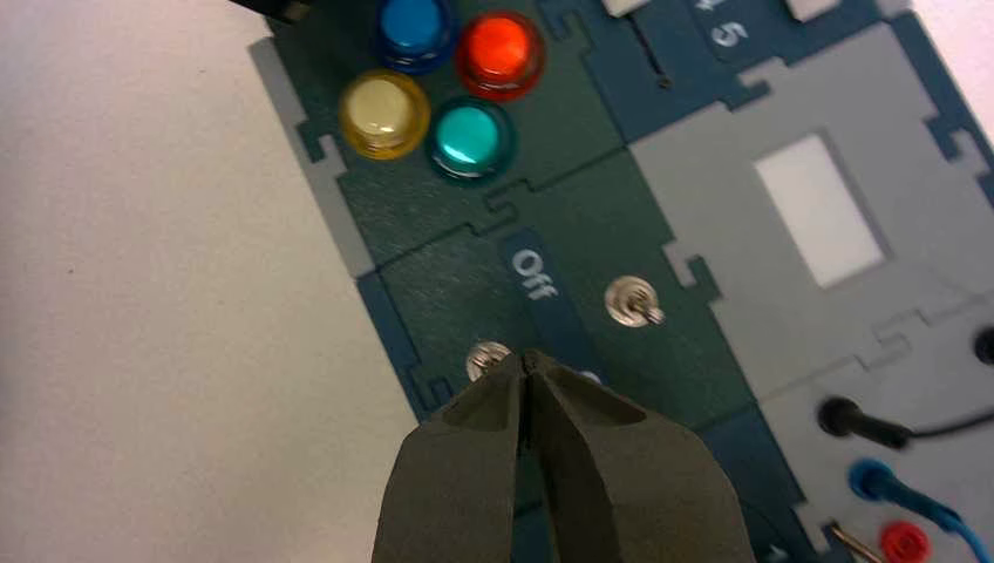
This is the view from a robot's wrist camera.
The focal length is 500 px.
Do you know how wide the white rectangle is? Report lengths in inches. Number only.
1.0
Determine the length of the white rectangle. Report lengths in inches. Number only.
2.0
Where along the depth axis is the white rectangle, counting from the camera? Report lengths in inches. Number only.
6.8
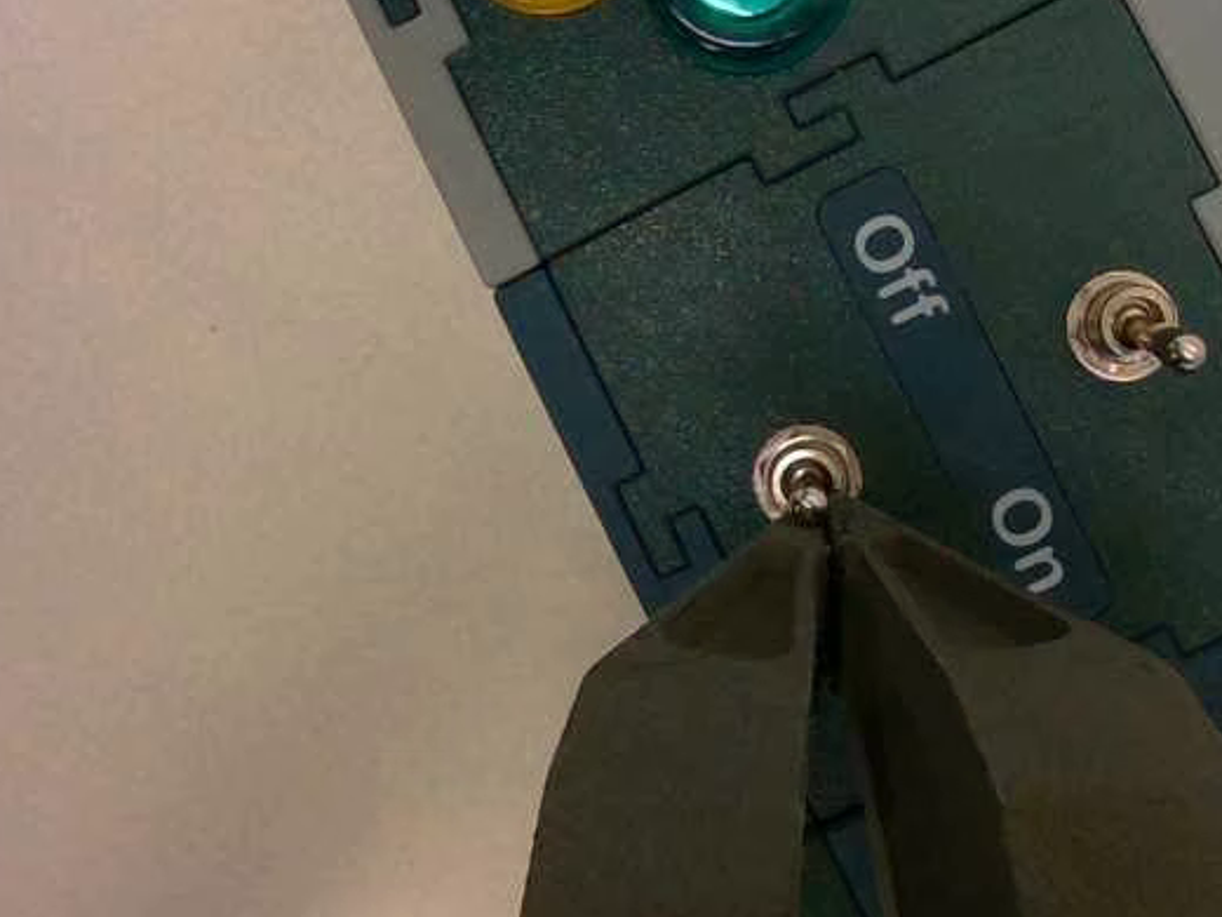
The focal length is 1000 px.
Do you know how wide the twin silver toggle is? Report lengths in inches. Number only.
0.6
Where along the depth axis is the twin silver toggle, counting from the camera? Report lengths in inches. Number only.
5.8
